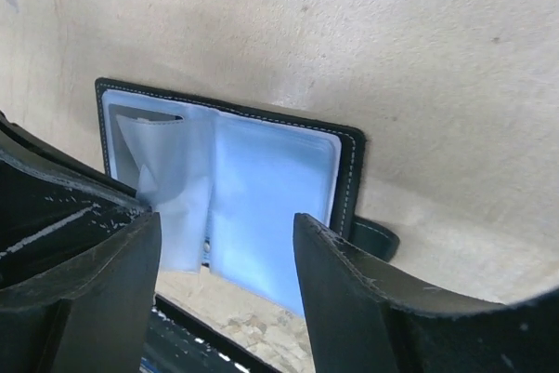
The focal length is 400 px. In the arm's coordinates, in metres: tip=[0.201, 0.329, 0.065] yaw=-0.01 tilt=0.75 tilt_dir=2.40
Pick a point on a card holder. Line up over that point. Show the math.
Card holder: at (232, 166)
Spot straight below the gripper: (285, 184)
Error right in the picture ~ -0.029 m
Error up in the picture ~ 0.003 m
Picture right, in the arm's axes = (cos(yaw), sin(yaw)) = (cos(-0.01), sin(-0.01)) = (1.000, -0.010)
Picture up, in the arm's axes = (-sin(yaw), cos(yaw)) = (0.010, 1.000)
Move = error right * picture right + error up * picture up = -0.029 * (1.000, -0.010) + 0.003 * (0.010, 1.000) = (-0.029, 0.003) m
New position = tip + move = (0.201, 0.329) + (-0.029, 0.003) = (0.172, 0.332) m
Distance to move = sqrt((-0.029)**2 + 0.003**2) = 0.029 m
Lined up before the move (within 0.02 m)? 0.029 >= 0.02, so no
